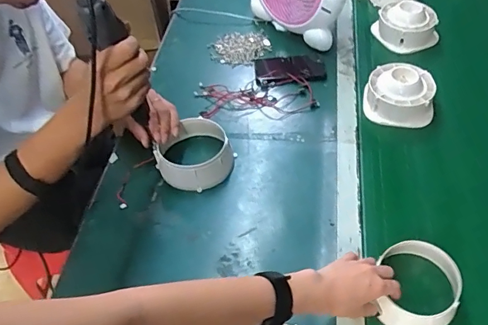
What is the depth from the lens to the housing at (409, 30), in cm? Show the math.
Edges: (371, 25), (437, 25)
Actual span parallel to the image plane ≈ 15.2 cm
Apparent span = 437 - 371 = 66 px
Focal length ≈ 430 px
Distance from the camera = focal length × actual span / apparent span = 430 × 15.2 / 66 = 99.0 cm
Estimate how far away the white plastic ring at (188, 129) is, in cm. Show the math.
Edges: (153, 154), (234, 154)
Actual span parallel to the image plane ≈ 13.7 cm
Apparent span = 234 - 153 = 81 px
Distance from the camera = focal length × actual span / apparent span = 430 × 13.7 / 81 = 72.7 cm
